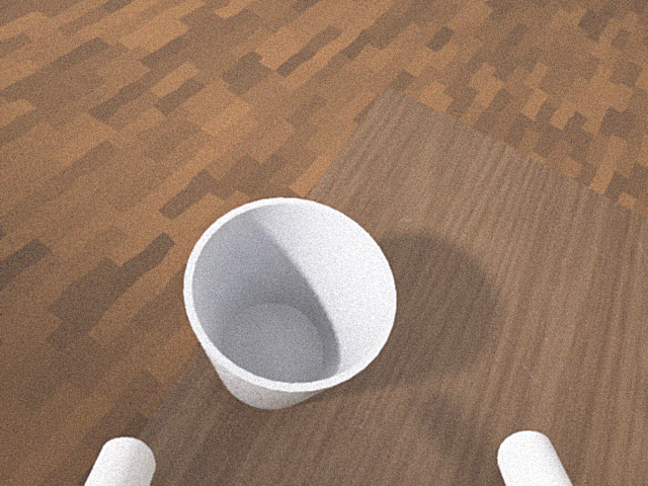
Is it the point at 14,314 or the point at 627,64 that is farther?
the point at 627,64

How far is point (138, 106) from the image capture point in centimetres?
35.5

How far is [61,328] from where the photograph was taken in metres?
0.268

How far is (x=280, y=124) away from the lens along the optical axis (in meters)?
0.373

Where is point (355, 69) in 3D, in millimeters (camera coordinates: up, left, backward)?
(142, -26, -420)

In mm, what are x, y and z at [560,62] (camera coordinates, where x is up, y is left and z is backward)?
(170, -222, -482)

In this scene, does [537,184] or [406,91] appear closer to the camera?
[537,184]

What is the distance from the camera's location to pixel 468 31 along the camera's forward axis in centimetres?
47.8

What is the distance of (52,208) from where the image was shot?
11.93 inches

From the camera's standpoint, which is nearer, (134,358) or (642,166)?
(134,358)

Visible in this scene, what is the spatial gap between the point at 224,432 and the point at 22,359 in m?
0.107

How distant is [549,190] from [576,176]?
3.6 cm

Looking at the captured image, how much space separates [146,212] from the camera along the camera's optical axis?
1.030 feet

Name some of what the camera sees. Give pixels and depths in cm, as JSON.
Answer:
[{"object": "cup", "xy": [288, 300], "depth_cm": 29.0}]

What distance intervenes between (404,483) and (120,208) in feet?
0.735

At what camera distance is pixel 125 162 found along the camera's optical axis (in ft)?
1.081

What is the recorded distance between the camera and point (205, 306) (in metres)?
0.230
